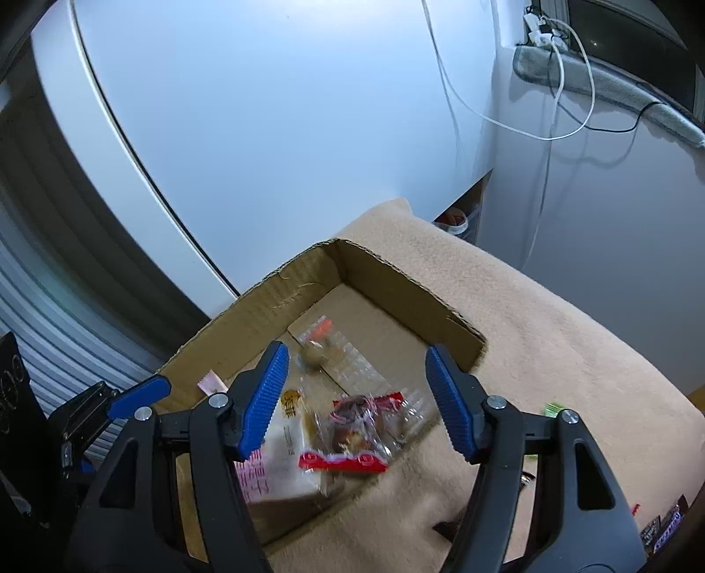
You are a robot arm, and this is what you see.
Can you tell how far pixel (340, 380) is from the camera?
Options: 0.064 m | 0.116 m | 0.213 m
0.213 m
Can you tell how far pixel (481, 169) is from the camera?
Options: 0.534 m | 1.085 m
0.534 m
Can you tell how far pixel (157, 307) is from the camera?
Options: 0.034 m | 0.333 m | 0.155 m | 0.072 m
0.333 m
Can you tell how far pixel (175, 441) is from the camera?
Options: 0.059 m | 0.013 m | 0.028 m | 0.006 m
0.059 m
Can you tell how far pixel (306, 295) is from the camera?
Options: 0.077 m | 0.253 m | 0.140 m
0.253 m
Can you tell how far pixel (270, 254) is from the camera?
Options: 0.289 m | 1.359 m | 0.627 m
0.289 m
